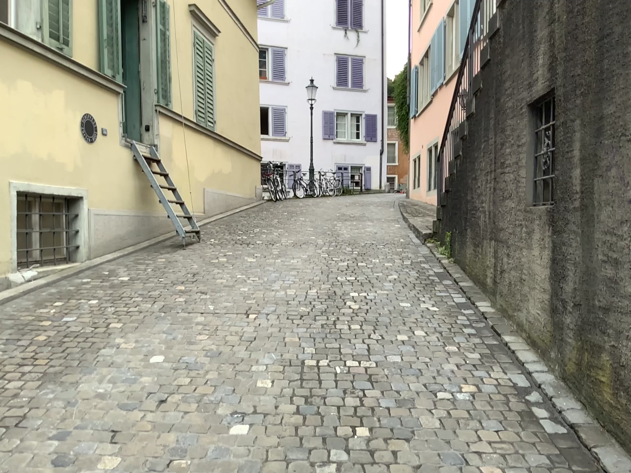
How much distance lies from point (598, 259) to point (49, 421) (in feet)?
9.35

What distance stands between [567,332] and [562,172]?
0.94 metres

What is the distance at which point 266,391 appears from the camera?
2969 mm

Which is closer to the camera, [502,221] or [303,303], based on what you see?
[502,221]

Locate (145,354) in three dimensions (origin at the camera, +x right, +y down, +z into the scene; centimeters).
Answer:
(-108, 77, 342)

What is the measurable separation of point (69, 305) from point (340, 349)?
7.76 ft

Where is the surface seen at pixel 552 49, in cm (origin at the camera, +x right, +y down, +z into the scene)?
(151, -117, 327)

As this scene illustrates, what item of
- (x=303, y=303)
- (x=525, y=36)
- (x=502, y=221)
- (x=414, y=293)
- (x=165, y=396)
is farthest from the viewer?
(x=414, y=293)

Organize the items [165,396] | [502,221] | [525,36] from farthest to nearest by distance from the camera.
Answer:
[502,221], [525,36], [165,396]

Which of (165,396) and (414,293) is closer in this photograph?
(165,396)

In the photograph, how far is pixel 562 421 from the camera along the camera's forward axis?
2680mm

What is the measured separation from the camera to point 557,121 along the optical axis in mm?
3188

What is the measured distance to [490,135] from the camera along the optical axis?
468 cm

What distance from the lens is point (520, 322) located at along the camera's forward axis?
3855mm

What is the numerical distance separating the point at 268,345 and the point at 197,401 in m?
0.89

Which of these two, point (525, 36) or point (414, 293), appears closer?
point (525, 36)

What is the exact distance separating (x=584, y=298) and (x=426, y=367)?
3.38 ft

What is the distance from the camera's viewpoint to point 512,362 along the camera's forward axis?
340 cm

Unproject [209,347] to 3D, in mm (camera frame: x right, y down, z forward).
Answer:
(-689, 756, 3582)

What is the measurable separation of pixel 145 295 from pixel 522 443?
337cm

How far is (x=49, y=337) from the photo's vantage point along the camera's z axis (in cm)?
369

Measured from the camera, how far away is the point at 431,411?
2.80 m

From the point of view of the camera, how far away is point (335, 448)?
2.43 m
